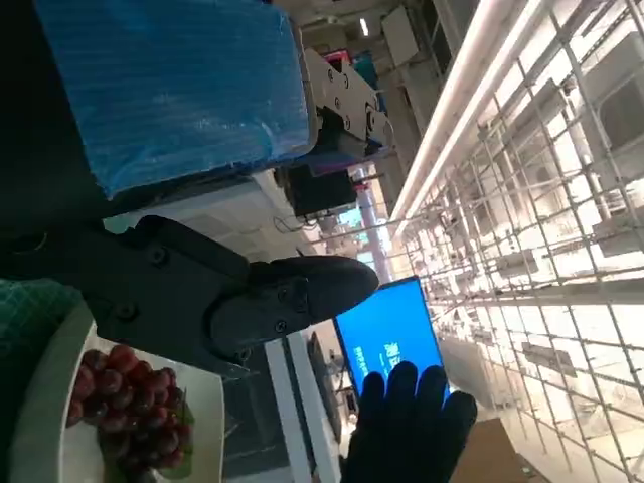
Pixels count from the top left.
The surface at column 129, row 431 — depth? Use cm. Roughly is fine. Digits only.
32

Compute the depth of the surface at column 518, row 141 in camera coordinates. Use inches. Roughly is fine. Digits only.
159

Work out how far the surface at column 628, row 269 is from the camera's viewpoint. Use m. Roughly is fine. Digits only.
3.11

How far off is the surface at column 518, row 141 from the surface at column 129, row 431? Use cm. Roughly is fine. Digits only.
447

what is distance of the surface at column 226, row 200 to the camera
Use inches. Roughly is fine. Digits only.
72

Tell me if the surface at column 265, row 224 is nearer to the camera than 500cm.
Yes

